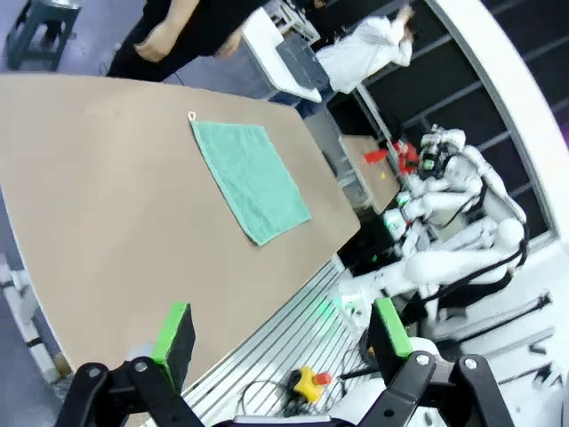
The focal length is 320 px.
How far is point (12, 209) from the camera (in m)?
0.322
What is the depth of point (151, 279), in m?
0.472
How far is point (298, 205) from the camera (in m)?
0.954
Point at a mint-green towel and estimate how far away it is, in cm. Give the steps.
Location: (261, 193)
Opposite edges: (223, 123), (283, 232)
Apparent span = sqrt((283 - 223)^2 + (232 - 123)^2) = 124 px
Physical span: about 32.8 cm
Depth = focal length * physical span / apparent span = 320 * 32.8 / 124 = 84.6 cm
